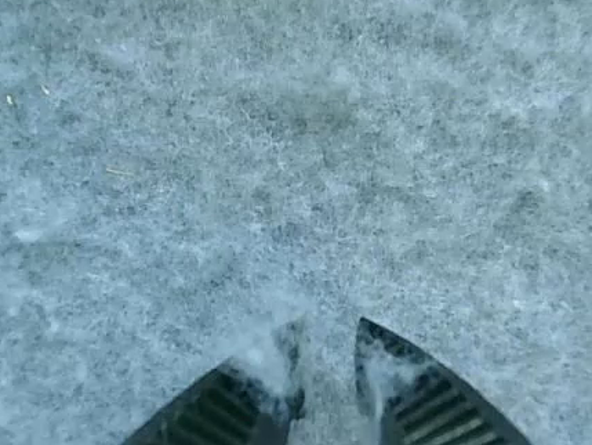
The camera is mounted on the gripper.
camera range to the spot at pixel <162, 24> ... 0.145 m
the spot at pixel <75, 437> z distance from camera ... 0.136 m
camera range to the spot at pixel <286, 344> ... 0.125 m
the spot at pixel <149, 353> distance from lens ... 0.137 m
